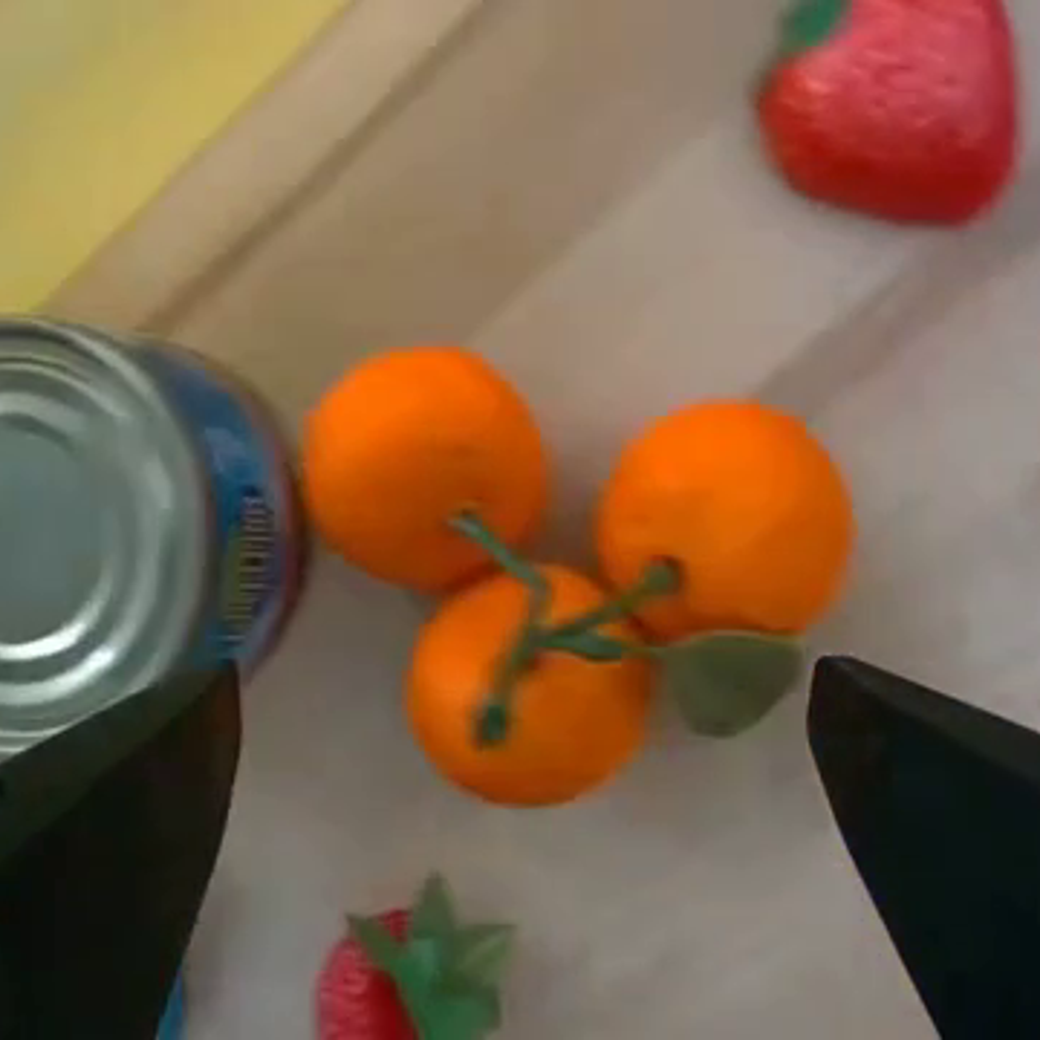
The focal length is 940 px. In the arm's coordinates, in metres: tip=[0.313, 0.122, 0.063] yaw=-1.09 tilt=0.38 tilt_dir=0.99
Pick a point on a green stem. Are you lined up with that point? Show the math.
Green stem: pixel (535, 628)
Spot straight below the gripper: (555, 648)
Error right in the picture: about -0.003 m
Error up in the picture: about 0.003 m
Picture right, in the arm's axes = (cos(yaw), sin(yaw)) = (cos(-1.09), sin(-1.09)) = (0.462, -0.887)
Picture up, in the arm's axes = (-sin(yaw), cos(yaw)) = (0.887, 0.462)
Move = error right * picture right + error up * picture up = -0.003 * (0.462, -0.887) + 0.003 * (0.887, 0.462) = (0.001, 0.004) m
New position = tip + move = (0.313, 0.122) + (0.001, 0.004) = (0.314, 0.126) m
Length of the move = sqrt(0.001^2 + 0.004^2) = 0.004 m
Lined up (within 0.02 m)? 0.004 < 0.02, so yes
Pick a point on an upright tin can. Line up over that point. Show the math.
Upright tin can: pixel (47, 535)
Spot straight below the gripper: (555, 648)
Error right in the picture: about -0.088 m
Error up in the picture: about 0.018 m
Picture right, in the arm's axes = (cos(yaw), sin(yaw)) = (cos(-1.09), sin(-1.09)) = (0.462, -0.887)
Picture up, in the arm's axes = (-sin(yaw), cos(yaw)) = (0.887, 0.462)
Move = error right * picture right + error up * picture up = -0.088 * (0.462, -0.887) + 0.018 * (0.887, 0.462) = (-0.025, 0.086) m
New position = tip + move = (0.313, 0.122) + (-0.025, 0.086) = (0.288, 0.208) m
Length of the move = sqrt((-0.025)^2 + 0.086^2) = 0.090 m
Lined up to begin with (within 0.02 m)? 0.090 >= 0.02, so no
